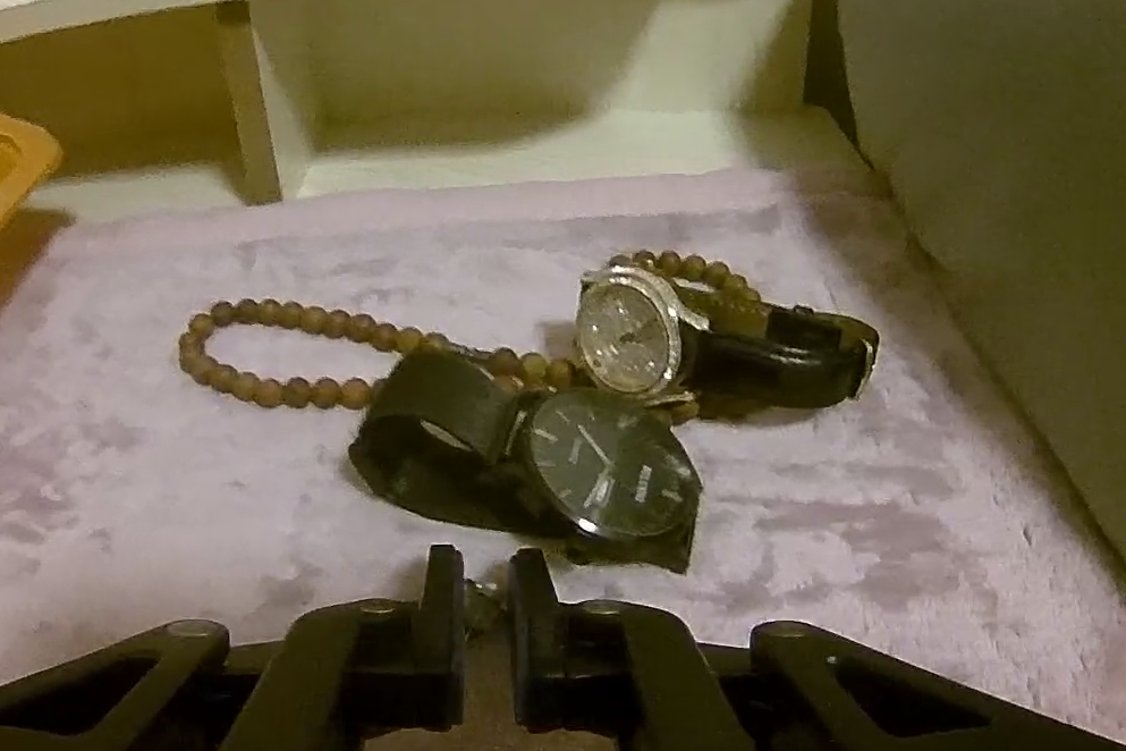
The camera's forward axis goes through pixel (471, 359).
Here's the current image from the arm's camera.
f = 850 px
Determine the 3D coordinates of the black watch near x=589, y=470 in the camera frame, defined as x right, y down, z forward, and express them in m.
(0.024, 0.023, 0.182)
